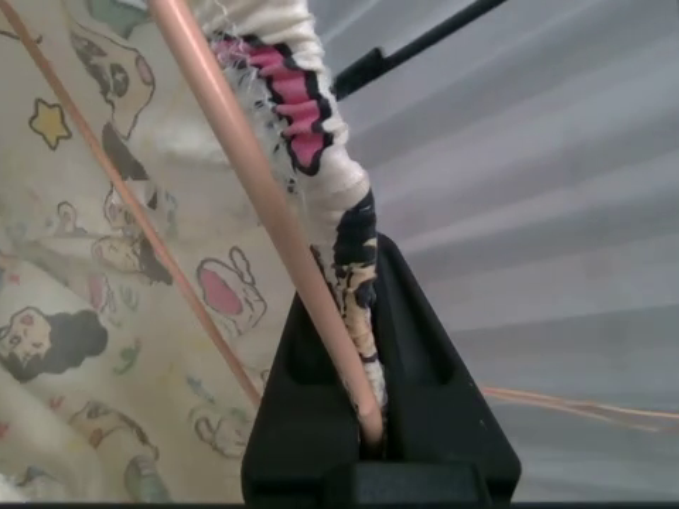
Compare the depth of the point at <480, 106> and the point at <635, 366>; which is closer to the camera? the point at <635, 366>
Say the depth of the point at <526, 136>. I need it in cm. 114.2 centimeters
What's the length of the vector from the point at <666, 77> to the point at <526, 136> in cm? 28.6 centimeters
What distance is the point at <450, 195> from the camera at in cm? 129.6 centimeters
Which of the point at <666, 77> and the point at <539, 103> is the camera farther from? the point at <539, 103>
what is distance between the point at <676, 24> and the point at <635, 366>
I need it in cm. 67.0 centimeters
